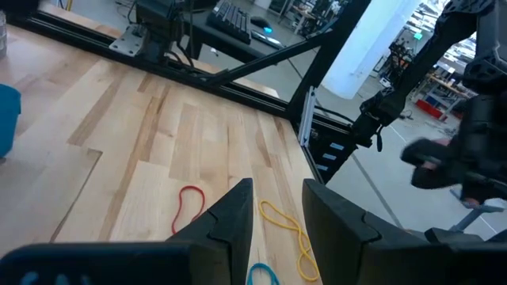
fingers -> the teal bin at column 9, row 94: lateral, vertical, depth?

25.9 cm left, 1.6 cm up and 16.1 cm forward in the hand's frame.

